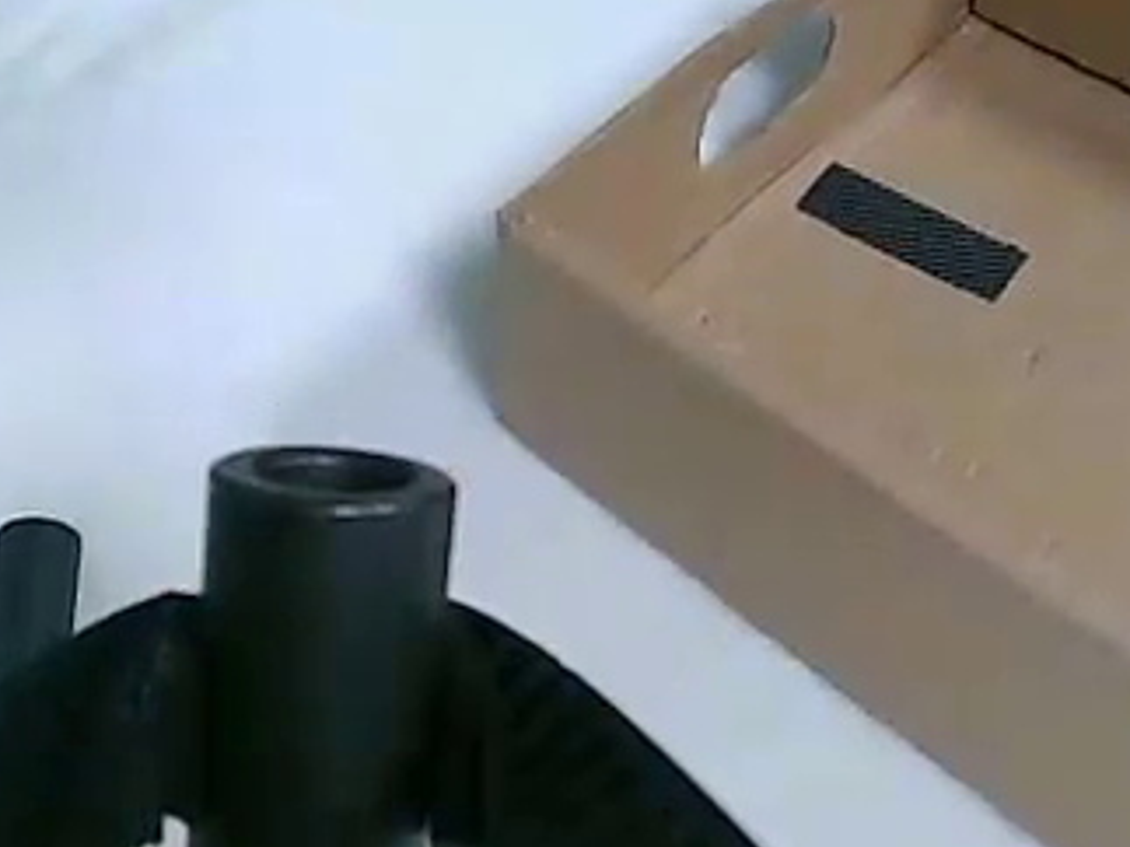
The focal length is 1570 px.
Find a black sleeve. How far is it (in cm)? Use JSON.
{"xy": [330, 687], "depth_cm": 12.6}
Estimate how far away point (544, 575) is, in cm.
31.2
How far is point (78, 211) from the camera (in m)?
0.370
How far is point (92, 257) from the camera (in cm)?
36.2
